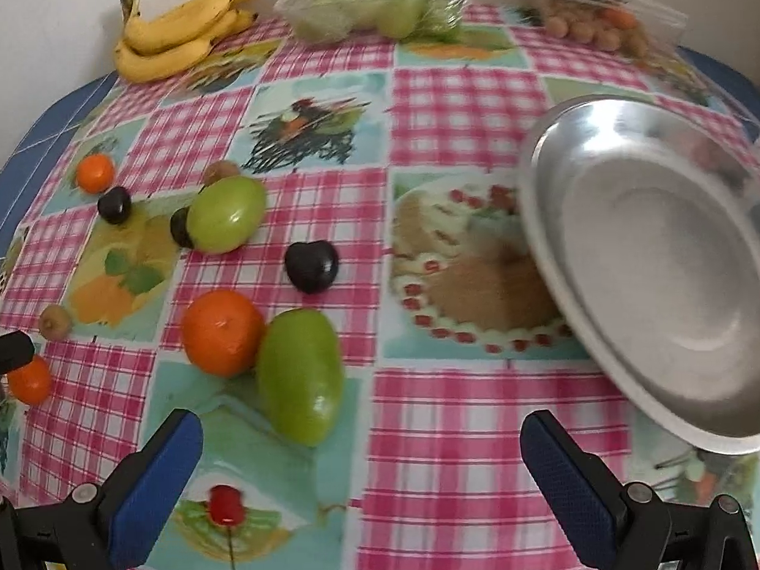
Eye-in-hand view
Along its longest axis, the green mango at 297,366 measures 57 mm.
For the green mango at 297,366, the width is 36 mm.
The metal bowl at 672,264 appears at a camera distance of 167 mm.
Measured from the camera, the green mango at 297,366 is 146 mm away.
